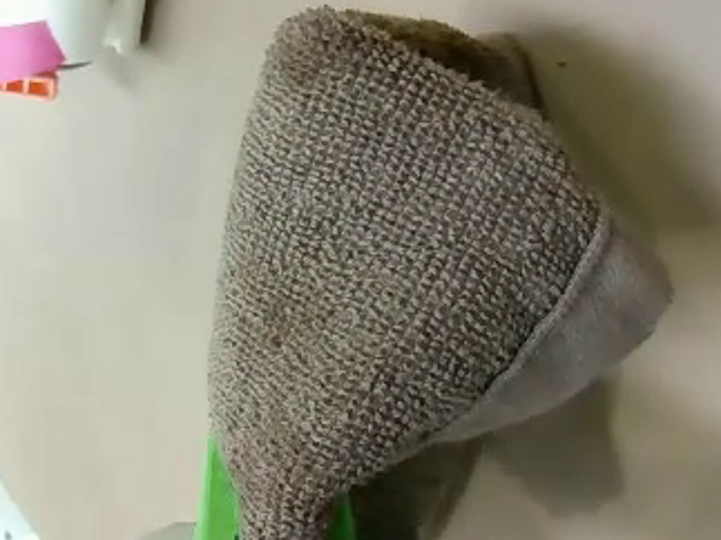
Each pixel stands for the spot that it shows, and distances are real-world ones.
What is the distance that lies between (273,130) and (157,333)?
0.731 feet

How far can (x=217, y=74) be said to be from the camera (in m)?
0.271

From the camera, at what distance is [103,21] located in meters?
0.275

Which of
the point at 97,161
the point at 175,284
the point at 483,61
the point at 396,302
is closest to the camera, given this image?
the point at 396,302

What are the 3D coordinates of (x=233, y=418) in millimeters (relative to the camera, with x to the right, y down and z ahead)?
(-18, 21, 115)

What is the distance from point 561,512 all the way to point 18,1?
0.234 m

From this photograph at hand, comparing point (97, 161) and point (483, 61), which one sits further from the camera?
point (97, 161)

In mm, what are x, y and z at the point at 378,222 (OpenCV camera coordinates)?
(2, -6, 109)

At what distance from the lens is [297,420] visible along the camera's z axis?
10.9 cm

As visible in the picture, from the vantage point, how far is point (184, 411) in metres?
0.320

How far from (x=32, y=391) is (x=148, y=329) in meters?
0.149

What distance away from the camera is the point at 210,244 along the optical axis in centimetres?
28.8

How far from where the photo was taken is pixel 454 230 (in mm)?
107

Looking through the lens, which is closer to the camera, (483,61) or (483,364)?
(483,364)

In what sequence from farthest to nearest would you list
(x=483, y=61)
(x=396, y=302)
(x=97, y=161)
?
(x=97, y=161), (x=483, y=61), (x=396, y=302)

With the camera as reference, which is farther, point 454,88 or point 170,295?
point 170,295

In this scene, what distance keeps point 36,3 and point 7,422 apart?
1.012ft

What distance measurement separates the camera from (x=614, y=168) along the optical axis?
6.95 inches

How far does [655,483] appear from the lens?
17.9 cm

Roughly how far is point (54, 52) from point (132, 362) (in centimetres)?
14.2

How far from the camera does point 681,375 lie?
172 millimetres

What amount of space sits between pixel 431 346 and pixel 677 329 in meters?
0.089

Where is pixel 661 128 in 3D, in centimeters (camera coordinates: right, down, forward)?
(6.6, -3.0, 16.7)
